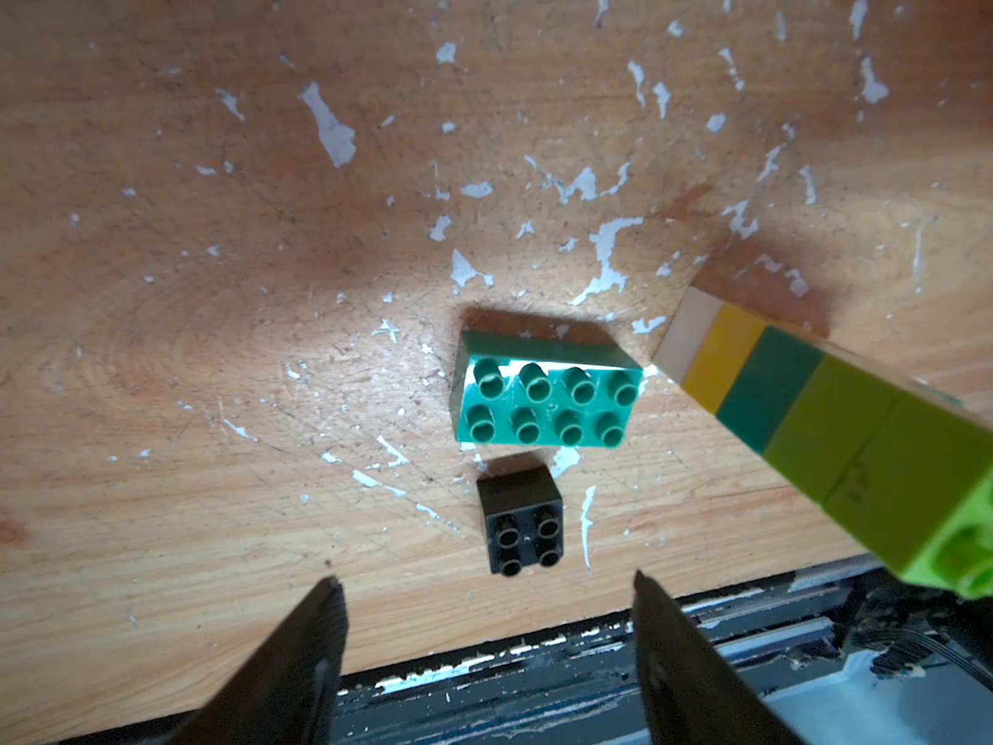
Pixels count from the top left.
tcp to the black brick @ (x=521, y=529) along the approach axis, how far
In inches, please.
=> 2.4 inches
tcp to the loose dark green brick @ (x=545, y=403) along the approach axis, how far
In inches, please.
=> 2.4 inches
The black brick @ (x=521, y=529): left or right of the hand?
=> right
The loose dark green brick @ (x=545, y=403) — how much sideways and how much up or down to line up? In inches, please.
=> right 0.9 inches, then up 0.4 inches
